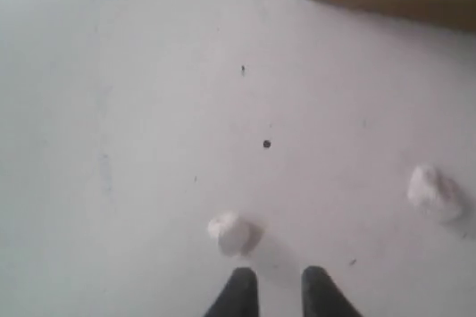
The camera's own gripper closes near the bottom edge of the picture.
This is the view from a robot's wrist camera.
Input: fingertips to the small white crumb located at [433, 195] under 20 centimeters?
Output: Yep
